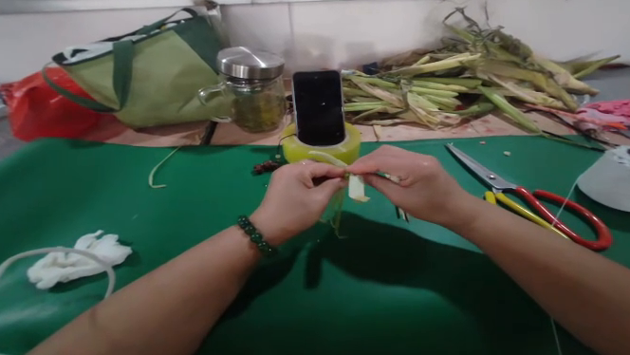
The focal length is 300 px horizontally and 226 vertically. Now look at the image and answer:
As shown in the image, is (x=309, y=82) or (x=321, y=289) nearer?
(x=321, y=289)

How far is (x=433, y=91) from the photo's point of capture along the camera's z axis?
1.794 feet

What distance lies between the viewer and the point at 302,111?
42.9cm

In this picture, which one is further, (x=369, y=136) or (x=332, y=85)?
(x=369, y=136)

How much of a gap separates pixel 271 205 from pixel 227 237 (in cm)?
4.9

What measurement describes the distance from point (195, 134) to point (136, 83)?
0.535 feet

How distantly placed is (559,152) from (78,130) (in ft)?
2.869

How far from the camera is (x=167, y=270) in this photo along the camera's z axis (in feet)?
0.862

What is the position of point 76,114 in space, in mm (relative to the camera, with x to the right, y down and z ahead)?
(-483, -165, 566)

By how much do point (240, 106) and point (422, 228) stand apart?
0.364m

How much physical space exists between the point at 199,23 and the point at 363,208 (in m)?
0.492

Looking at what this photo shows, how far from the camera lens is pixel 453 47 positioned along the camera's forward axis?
0.612 m

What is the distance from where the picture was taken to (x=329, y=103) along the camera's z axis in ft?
1.389

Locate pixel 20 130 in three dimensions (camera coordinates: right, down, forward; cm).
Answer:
(-51.0, -10.5, 49.3)

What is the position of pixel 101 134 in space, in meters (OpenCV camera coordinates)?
(-0.420, -0.110, 0.566)

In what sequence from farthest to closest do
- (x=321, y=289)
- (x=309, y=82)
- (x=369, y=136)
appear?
(x=369, y=136)
(x=309, y=82)
(x=321, y=289)

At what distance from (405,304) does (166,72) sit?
511mm

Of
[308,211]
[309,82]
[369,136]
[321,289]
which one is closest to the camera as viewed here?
[308,211]

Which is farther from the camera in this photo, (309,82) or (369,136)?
(369,136)

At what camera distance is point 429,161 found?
0.275 m

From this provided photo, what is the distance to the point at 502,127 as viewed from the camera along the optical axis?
0.529m

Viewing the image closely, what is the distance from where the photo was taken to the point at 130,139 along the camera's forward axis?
544 millimetres

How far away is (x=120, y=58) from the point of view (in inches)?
14.41
